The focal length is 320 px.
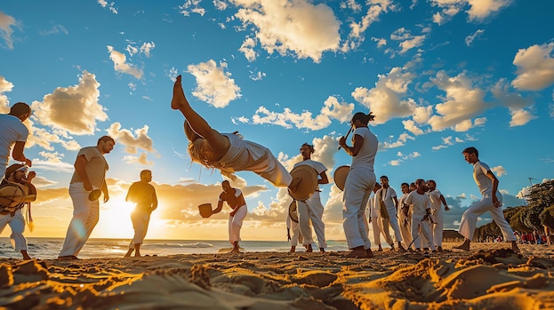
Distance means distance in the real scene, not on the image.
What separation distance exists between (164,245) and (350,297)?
34.3 metres

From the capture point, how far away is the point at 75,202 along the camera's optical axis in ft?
17.5

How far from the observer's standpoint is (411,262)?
393 centimetres

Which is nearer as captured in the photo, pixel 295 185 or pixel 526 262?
pixel 526 262

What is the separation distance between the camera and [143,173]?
24.6 feet

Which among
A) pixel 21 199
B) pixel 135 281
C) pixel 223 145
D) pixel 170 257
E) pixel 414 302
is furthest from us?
pixel 170 257

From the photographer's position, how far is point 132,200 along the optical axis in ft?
23.4

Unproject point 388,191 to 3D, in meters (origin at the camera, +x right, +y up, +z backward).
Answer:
(3.36, -1.10, -9.71)

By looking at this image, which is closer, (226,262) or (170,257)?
(226,262)

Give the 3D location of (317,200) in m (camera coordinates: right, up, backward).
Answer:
(0.99, -1.12, -7.93)

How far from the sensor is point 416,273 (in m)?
2.14

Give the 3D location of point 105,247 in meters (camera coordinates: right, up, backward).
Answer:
(-14.27, -7.70, -26.79)

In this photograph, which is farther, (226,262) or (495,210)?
(495,210)

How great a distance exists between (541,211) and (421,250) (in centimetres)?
2969

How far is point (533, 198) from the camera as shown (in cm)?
3823

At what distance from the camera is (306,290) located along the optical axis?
6.24 feet

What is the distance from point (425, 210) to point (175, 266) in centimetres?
737

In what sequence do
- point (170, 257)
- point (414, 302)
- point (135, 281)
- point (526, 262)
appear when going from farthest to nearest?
point (170, 257) → point (526, 262) → point (414, 302) → point (135, 281)

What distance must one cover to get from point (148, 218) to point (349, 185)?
15.2ft

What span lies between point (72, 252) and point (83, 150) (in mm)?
1692

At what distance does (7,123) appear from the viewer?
13.4 ft

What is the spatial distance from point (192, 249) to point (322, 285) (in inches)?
1106

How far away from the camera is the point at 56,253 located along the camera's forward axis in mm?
15719
